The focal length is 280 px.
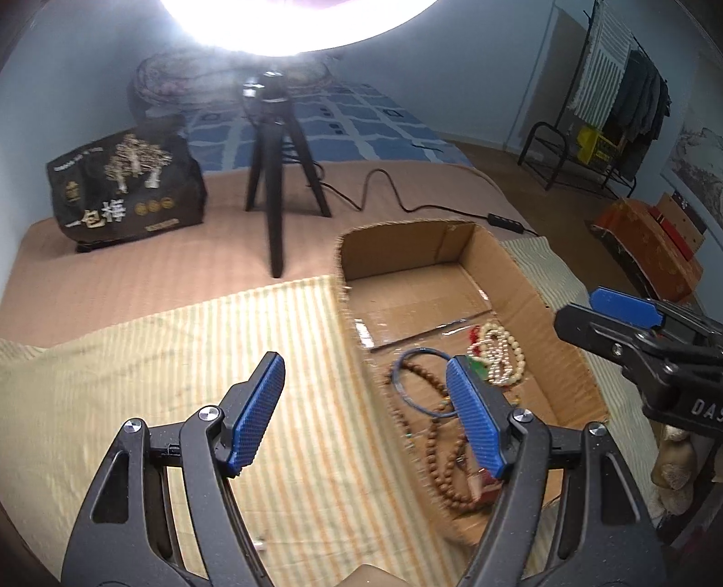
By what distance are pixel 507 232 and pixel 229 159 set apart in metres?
0.520

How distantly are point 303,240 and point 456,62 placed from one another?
5.489 feet

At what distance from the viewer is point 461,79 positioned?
1.278 m

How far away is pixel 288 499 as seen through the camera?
158 mm

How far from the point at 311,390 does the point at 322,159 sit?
42.6cm

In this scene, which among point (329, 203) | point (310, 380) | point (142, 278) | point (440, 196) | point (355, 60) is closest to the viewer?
point (310, 380)

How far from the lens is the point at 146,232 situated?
0.939 ft

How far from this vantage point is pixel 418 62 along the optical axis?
1168 mm

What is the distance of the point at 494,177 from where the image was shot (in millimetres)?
1350

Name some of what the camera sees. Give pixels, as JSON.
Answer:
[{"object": "clothes rack", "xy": [627, 102]}]

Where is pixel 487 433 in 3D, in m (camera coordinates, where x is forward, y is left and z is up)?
(0.073, -0.038, -0.043)

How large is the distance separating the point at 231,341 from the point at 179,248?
0.518 ft

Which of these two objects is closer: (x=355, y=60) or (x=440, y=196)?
(x=440, y=196)

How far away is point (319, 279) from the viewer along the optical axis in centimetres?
28.6

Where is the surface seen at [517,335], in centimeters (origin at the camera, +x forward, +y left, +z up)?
(25.8, -16.1, -4.4)

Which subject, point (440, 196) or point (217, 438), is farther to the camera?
point (440, 196)

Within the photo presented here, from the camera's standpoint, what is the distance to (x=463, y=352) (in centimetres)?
25.0

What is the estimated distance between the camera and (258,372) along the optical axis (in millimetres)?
101
